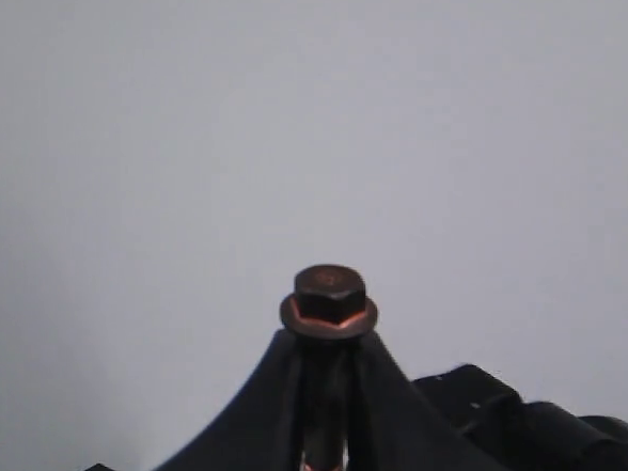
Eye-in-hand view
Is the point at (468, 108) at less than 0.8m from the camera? Yes
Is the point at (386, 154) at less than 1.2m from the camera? Yes
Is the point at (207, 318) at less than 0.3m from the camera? No
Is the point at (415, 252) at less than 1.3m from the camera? Yes
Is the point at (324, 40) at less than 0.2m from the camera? No
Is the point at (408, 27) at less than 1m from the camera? Yes
